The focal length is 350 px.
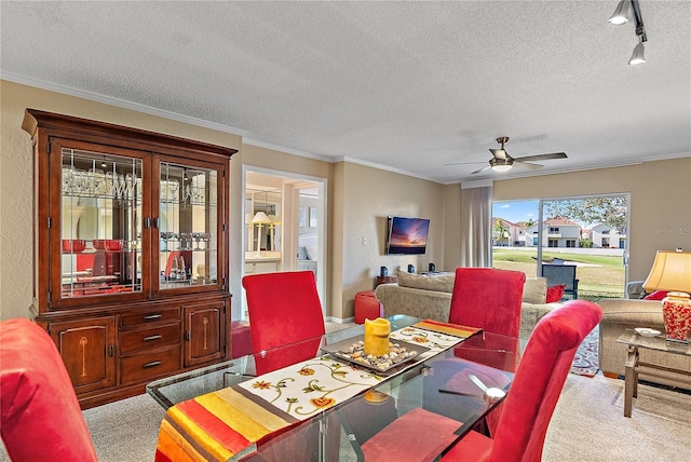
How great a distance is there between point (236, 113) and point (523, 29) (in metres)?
2.57

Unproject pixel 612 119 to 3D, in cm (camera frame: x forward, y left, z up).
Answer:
(350, -267, 112)

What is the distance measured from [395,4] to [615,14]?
0.99m

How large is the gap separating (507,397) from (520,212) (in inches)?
256

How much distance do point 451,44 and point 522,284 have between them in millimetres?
1652

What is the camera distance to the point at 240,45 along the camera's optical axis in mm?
2219

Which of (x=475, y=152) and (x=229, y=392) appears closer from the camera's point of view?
(x=229, y=392)

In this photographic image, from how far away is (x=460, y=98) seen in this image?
303 centimetres

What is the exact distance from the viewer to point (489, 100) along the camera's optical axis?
121 inches

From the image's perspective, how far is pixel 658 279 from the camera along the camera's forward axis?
254 centimetres

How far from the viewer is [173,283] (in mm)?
3088

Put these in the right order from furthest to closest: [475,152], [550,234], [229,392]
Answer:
[550,234]
[475,152]
[229,392]

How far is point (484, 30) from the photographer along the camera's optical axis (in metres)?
2.03

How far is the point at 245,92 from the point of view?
9.69 feet

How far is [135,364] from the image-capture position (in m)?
2.75

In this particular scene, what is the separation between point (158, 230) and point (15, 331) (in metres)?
2.47

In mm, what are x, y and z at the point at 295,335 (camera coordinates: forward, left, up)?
(2268, 325, -674)

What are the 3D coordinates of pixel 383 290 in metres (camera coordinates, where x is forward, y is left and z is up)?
(4.40, -0.48, -0.75)

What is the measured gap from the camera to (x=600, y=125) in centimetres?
370

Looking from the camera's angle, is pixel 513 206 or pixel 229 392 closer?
pixel 229 392

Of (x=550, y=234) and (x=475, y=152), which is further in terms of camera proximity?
(x=550, y=234)

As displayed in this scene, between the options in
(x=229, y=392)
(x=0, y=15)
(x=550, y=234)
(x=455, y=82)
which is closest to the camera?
(x=229, y=392)

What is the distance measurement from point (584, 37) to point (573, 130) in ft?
6.93
